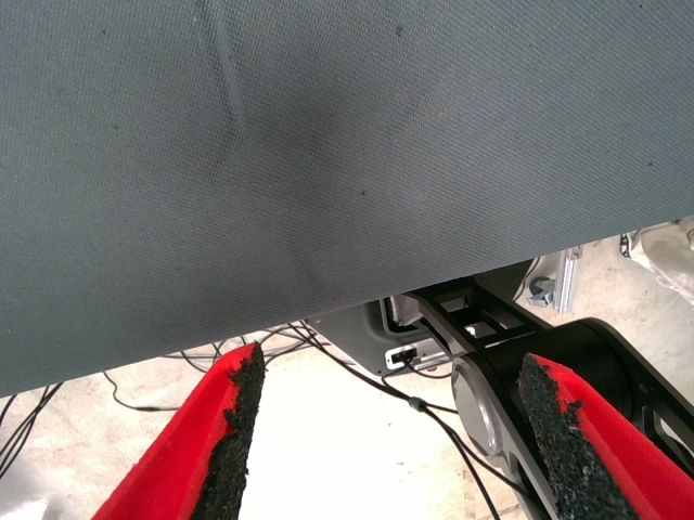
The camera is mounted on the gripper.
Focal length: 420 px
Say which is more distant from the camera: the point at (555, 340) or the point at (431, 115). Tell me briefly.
The point at (555, 340), by depth.

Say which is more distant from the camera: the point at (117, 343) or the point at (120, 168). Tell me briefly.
The point at (117, 343), by depth.

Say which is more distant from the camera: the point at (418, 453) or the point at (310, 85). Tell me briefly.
The point at (418, 453), by depth.

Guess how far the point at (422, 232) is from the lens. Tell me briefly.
Approximately 14.3 cm.

